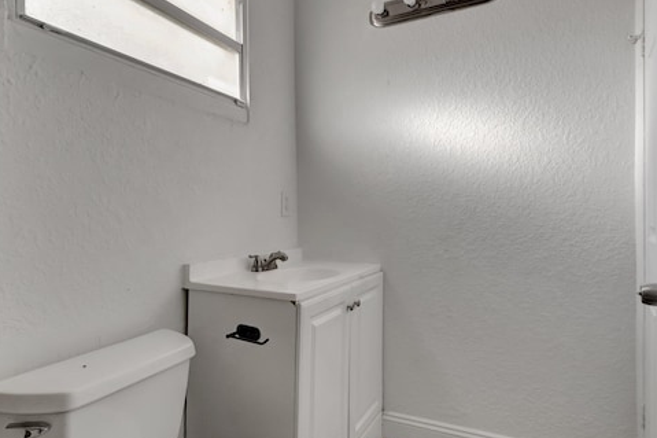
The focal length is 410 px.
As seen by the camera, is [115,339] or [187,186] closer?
[115,339]

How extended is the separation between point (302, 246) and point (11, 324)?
1.36 m

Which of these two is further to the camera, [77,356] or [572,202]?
[572,202]

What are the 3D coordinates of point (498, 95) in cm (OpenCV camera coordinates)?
(76, -55, 180)

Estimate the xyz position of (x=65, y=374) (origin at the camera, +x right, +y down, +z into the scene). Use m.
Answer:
(-0.66, 0.39, 1.07)

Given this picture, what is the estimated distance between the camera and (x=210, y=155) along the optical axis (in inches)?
67.1

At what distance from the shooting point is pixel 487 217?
183cm

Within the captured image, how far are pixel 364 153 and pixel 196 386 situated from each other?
1.29 meters

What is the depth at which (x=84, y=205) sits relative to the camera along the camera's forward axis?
1247 mm

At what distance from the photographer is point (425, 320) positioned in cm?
196

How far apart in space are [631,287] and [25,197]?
2073 mm

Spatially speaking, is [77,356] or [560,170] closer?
[77,356]

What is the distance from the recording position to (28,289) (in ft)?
3.65

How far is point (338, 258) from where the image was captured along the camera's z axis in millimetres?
2167

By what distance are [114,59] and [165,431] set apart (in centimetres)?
115

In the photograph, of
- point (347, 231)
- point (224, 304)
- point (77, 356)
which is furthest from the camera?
point (347, 231)

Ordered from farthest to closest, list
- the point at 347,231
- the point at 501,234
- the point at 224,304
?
the point at 347,231 → the point at 501,234 → the point at 224,304

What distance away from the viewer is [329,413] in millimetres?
1589

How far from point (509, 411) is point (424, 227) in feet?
2.91

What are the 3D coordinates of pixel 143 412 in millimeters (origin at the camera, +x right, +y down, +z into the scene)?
(-513, 538, 1181)

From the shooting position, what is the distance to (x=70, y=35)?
1.20 m

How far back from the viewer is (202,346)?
60.0 inches

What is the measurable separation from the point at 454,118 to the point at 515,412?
4.37 ft
